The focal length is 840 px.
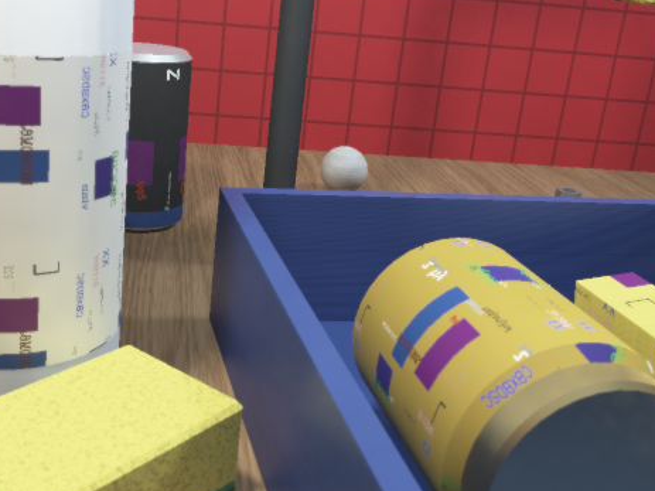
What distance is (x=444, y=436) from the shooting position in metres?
0.276

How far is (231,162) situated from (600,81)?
39.3cm

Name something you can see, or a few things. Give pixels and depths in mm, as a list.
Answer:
- sponge (75, 466): 256 mm
- jar (525, 411): 257 mm
- ball (344, 169): 694 mm

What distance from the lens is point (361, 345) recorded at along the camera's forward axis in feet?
1.148

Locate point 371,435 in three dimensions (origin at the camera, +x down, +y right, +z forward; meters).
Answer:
(0.050, 0.011, 0.229)

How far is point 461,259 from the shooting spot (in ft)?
1.104

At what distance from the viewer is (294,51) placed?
0.491 meters

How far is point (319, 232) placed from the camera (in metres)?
0.446

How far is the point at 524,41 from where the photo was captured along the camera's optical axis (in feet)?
2.799

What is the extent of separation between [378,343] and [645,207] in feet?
0.775

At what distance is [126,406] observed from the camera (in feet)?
0.956

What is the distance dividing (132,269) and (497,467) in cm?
30.7

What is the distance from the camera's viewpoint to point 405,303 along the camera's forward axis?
1.077 ft

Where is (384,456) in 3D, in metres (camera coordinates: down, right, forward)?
(0.054, 0.014, 0.220)

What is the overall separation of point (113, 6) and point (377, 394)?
17.8cm
